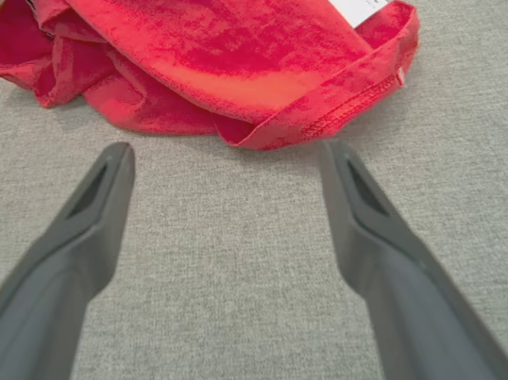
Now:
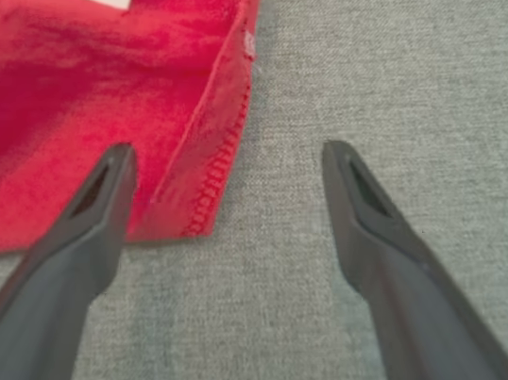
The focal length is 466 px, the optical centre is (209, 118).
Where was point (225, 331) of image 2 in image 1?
[322, 251]
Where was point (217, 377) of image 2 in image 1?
[319, 278]
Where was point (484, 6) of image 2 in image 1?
[471, 70]
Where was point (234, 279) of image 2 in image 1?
[325, 222]
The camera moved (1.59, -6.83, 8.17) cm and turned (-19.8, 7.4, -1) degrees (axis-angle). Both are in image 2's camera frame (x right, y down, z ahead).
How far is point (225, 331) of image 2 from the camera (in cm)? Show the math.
In image 1: (322, 251)
Lens distortion: small
Without the rotation = (322, 251) rotated by (19.8, -7.4, 1) degrees = (256, 87)
Shift in y = 87 - 331 = -244 px
Pixels from centre = 87 - 118 = -31 px
Depth = (focal length · move down - pixels from centre · move ahead) / shift = (466 · (-6.83) - (-31) · 8.17) / (-244) = (-3182.78 - (-253.27)) / (-244) = -2929.51 / (-244) = 12.0 cm
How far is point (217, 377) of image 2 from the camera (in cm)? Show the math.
In image 1: (319, 278)
Lens distortion: small
Without the rotation = (319, 278) rotated by (19.8, -7.4, 1) degrees = (251, 111)
Shift in y = 111 - 377 = -266 px
Pixels from centre = 111 - 118 = -7 px
Depth = (focal length · move down - pixels from centre · move ahead) / shift = (466 · (-6.83) - (-7) · 8.17) / (-266) = (-3182.78 - (-57.19)) / (-266) = -3125.59 / (-266) = 11.8 cm
